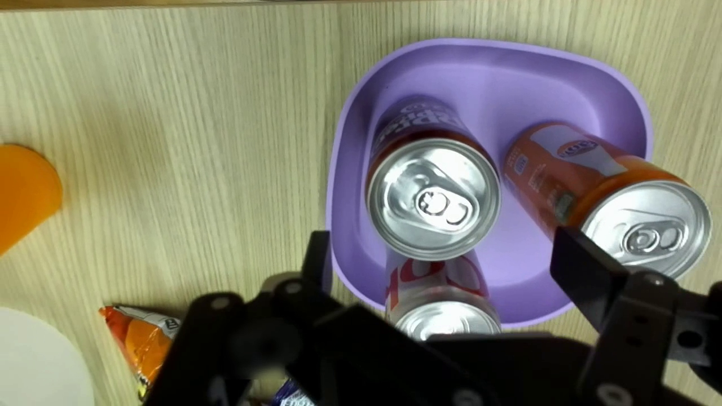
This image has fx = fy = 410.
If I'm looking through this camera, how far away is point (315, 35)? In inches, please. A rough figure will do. around 10 inches
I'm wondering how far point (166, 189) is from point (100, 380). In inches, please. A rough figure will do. around 8 inches
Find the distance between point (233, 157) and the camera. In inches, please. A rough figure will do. around 11 inches
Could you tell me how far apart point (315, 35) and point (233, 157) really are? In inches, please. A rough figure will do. around 4 inches
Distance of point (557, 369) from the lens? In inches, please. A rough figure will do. around 3 inches
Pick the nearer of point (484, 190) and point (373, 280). point (484, 190)
